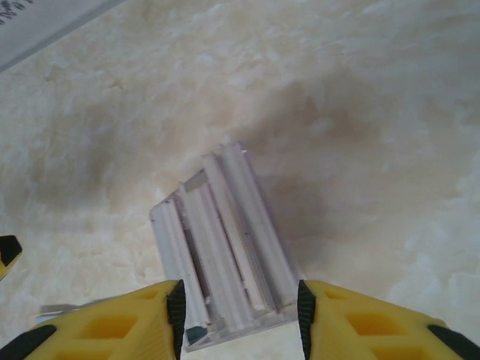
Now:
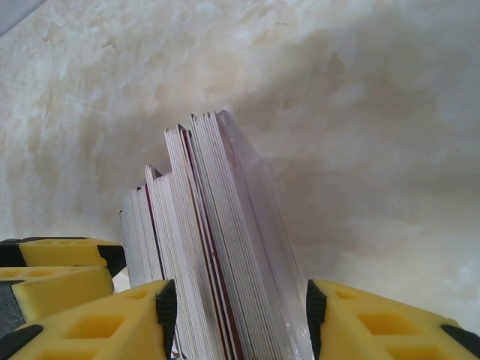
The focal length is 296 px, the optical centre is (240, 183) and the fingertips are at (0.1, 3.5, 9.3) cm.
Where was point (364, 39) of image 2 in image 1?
[329, 87]
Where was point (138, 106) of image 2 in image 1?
[146, 137]
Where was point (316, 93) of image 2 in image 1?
[297, 125]
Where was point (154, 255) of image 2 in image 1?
[185, 251]
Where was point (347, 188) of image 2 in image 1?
[324, 193]
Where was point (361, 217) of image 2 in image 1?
[336, 213]
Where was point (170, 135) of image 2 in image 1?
[206, 159]
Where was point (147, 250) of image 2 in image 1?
[178, 248]
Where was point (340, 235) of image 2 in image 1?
[323, 227]
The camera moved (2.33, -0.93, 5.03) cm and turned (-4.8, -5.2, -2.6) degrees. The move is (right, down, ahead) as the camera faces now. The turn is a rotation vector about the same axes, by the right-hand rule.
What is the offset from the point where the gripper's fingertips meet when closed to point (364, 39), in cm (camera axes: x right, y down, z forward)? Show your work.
In image 1: (329, 87)
Lens distortion: small
Without the rotation = (329, 87) rotated by (4.8, 5.2, 2.6) degrees = (368, 60)
Shift in y = 60 - 39 = 21 px
Pixels from centre = 60 - 183 = -123 px
Depth = (focal length * move down - pixels from centre * move ahead) / shift = (296 * (-0.93) - (-123) * 5.03) / 21 = (-275.28 - (-618.69)) / 21 = 343.41 / 21 = 16.4 cm
Right of the camera: about 7.0 cm
Down from the camera: about -8.1 cm
Offset = (right, down, depth) - fingertips = (7.0, -8.1, 16.4) - (0.1, 3.5, 9.3) = (6.9, -11.6, 7.1) cm
Would the fingertips close on that exact spot? no
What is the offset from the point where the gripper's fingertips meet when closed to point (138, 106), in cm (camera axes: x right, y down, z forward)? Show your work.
In image 1: (146, 137)
Lens distortion: small
Without the rotation = (146, 137) rotated by (4.8, 5.2, 2.6) degrees = (176, 109)
Shift in x = 176 - 138 = 38 px
Pixels from centre = 176 - 240 = -64 px
Depth = (focal length * move right - pixels from centre * move ahead) / shift = (296 * 2.33 - (-64) * 5.03) / 38 = (689.68 - (-321.92)) / 38 = 1011.6 / 38 = 26.6 cm
Right of the camera = (x - centre x) * depth / focal length = (138 - 240) * 26.6 / 296 = -9.2 cm
Down from the camera = (y - centre y) * depth / focal length = (106 - 183) * 26.6 / 296 = -6.9 cm
Offset = (right, down, depth) - fingertips = (-9.2, -6.9, 26.6) - (0.1, 3.5, 9.3) = (-9.3, -10.4, 17.3) cm
Would the fingertips close on that exact spot? no
